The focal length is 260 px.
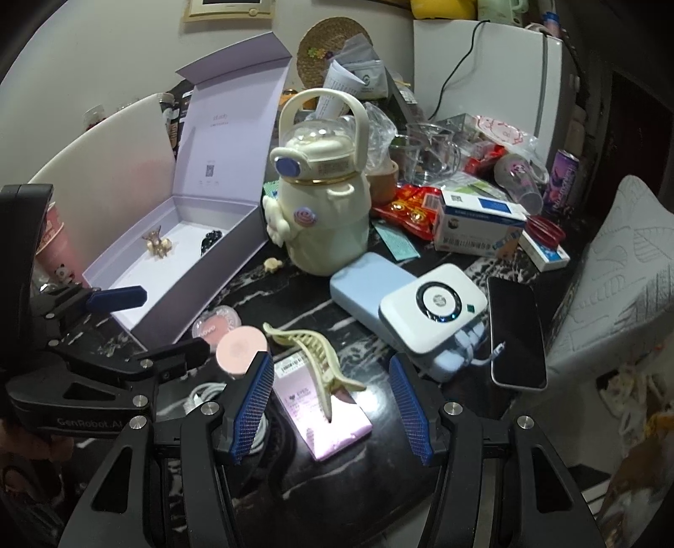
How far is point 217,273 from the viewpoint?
28.7 centimetres

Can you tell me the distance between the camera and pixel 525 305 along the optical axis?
24.4cm

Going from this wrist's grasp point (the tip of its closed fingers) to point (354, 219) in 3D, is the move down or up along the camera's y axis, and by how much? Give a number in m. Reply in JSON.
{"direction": "up", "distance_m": 0.102}

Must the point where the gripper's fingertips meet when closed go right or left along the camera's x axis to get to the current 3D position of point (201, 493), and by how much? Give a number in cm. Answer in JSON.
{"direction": "left", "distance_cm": 3.3}

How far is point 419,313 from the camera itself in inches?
7.85

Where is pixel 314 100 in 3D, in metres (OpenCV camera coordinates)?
(-0.039, -0.411, 0.460)

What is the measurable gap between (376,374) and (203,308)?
0.208 m

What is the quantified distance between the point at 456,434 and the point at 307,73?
66.3cm

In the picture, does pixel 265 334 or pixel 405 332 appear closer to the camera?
pixel 405 332

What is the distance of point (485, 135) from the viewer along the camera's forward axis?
1.429 ft

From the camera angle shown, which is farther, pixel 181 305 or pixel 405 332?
pixel 181 305

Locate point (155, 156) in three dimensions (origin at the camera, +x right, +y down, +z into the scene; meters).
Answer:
(-0.306, -0.228, 0.330)

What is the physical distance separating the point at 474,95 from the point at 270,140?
68.3 cm

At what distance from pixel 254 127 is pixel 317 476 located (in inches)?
15.56

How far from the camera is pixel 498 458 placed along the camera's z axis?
0.199ft

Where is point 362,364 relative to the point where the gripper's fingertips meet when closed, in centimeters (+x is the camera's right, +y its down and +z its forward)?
(2.6, 3.3, 9.6)

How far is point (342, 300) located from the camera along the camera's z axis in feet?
0.849

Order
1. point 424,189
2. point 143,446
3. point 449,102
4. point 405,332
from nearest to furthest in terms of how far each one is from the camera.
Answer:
point 143,446, point 405,332, point 424,189, point 449,102

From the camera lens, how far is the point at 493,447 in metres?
0.060

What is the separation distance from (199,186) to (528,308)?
49.5 centimetres

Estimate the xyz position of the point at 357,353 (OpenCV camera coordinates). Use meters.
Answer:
(0.024, 0.061, 0.234)

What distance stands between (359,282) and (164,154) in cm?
40.3

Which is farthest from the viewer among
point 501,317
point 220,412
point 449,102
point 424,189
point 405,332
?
point 449,102

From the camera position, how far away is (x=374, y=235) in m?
0.355

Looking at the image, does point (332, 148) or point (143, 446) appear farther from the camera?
point (332, 148)

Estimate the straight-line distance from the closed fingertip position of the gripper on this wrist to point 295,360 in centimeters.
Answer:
9.5

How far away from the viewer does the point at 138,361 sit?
0.098m
